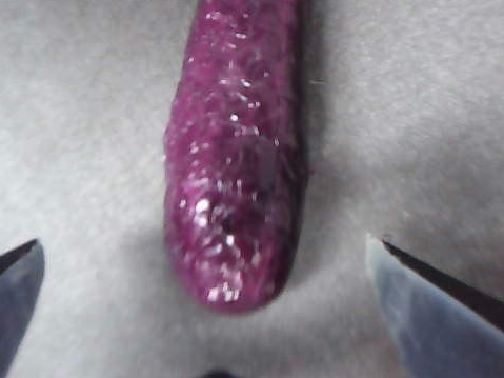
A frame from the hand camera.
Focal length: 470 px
Operator: how far forward must the claw go to be level with the eggplant located at <236, 171>
Measure in centimeters.
Robot: 0.7 cm
Operator: If the end effector should aim straight at the eggplant located at <236, 171>, what in-plane move is needed? Measure in centimeters.
Robot: 0.7 cm to the right / 2.1 cm up
